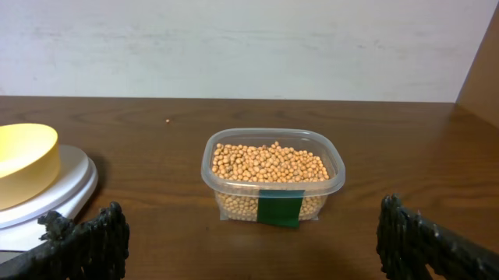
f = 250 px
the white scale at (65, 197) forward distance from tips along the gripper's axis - 15 centimetres
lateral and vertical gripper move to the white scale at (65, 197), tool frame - 20 centimetres to the left, then 10 centimetres down
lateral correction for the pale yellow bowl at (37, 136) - Left
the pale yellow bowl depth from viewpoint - 32 centimetres
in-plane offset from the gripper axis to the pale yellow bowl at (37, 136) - 27 centimetres to the left, then 6 centimetres down
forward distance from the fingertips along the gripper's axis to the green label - 14 centimetres
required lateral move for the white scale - Left
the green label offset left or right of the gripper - 3 centimetres to the right
